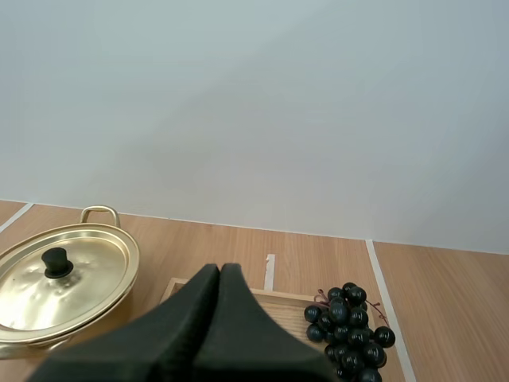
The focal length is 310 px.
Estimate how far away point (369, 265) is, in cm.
47.8
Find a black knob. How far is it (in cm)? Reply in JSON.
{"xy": [59, 267], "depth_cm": 33.2}
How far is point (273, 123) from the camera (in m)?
0.431
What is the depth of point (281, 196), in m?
0.499
